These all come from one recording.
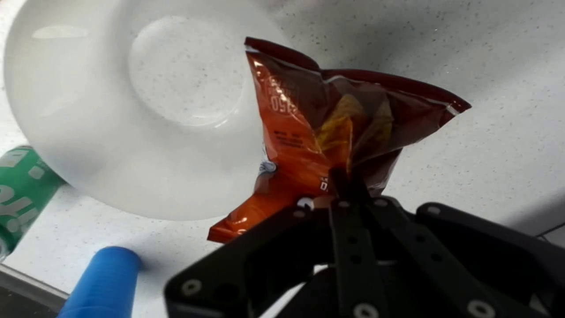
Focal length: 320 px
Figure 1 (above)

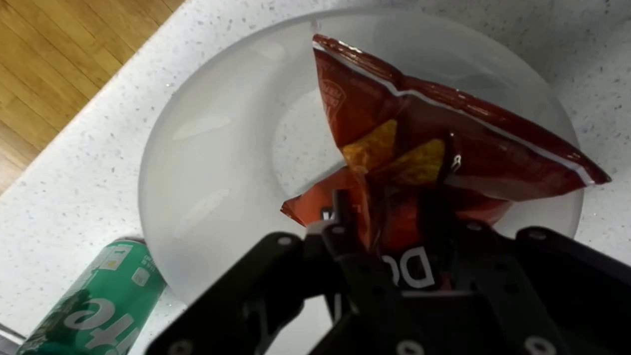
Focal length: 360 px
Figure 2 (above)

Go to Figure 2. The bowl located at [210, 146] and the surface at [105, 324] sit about 5 in from each other.
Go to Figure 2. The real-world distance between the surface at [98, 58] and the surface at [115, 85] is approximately 42 in.
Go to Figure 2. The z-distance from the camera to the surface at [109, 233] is 12 in.
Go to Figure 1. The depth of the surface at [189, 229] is 17 in.
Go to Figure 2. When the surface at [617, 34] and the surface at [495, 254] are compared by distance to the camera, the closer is the surface at [495, 254].
